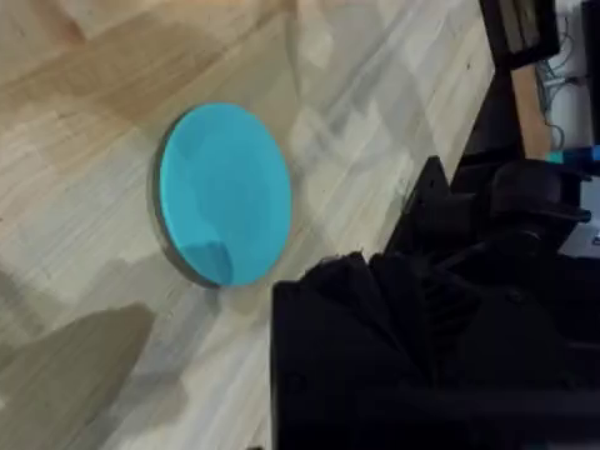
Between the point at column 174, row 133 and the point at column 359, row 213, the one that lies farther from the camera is the point at column 359, row 213.
